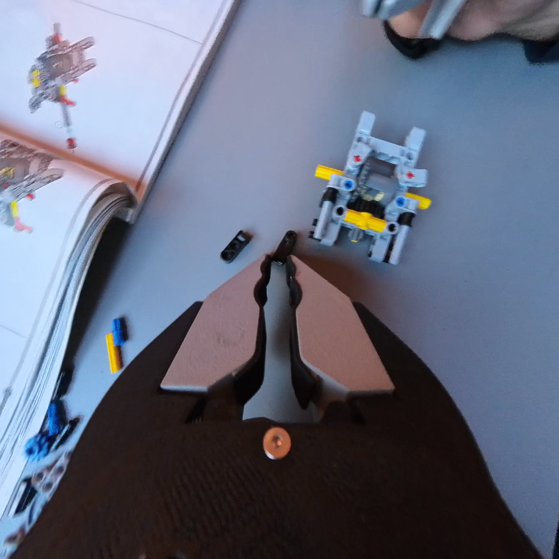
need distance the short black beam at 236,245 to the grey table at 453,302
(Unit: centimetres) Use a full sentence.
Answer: The distance separating the short black beam at 236,245 and the grey table at 453,302 is roughly 14.8 centimetres.
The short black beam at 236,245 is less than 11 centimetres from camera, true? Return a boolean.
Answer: false
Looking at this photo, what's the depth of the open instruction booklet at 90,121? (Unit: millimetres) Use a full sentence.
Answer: From the viewpoint of this photo, the open instruction booklet at 90,121 is 158 millimetres away.
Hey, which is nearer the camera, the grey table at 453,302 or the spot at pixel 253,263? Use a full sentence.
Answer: Out of the grey table at 453,302 and the spot at pixel 253,263, closest to the camera is the spot at pixel 253,263.
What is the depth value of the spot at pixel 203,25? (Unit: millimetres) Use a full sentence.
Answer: The z-distance from the camera to the spot at pixel 203,25 is 171 millimetres.
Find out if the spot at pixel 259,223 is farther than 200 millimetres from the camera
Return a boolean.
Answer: false
